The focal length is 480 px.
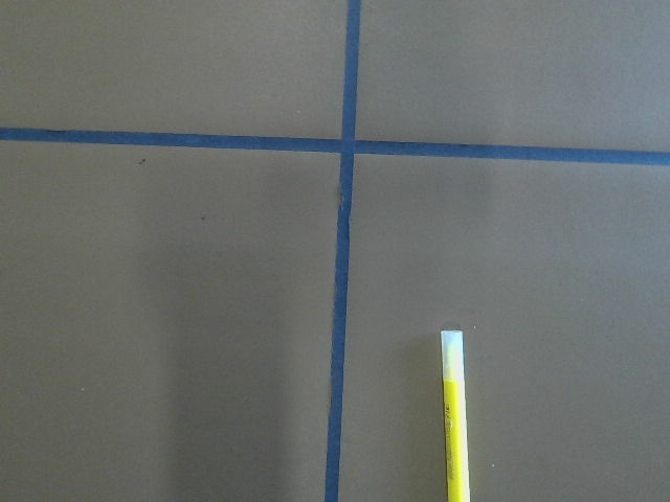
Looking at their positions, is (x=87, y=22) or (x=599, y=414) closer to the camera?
(x=599, y=414)

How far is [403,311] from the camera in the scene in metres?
0.38

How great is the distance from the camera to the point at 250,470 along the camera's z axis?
373mm

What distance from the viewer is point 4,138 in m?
0.39

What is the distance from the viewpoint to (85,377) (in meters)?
0.38

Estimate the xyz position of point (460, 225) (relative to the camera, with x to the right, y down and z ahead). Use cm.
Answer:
(9.6, -1.9, 37.6)

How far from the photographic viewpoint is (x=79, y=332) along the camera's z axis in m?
0.38

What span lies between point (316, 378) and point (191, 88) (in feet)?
0.82

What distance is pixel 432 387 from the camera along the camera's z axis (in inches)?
14.63

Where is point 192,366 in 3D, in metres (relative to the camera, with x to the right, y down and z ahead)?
(-0.113, 0.092, 0.378)

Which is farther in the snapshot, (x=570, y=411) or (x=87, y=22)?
(x=87, y=22)

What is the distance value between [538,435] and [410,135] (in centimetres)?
25.1

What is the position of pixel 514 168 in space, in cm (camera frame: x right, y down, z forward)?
(13.8, -6.3, 37.6)

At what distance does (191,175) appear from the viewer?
0.38 meters

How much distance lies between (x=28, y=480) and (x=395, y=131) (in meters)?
0.40

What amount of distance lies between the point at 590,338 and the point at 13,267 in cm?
45.6

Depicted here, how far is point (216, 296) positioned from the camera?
380 mm

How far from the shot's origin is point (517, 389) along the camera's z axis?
0.37 meters

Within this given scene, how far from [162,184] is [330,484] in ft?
0.88

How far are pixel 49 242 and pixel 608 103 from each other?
45.4 cm
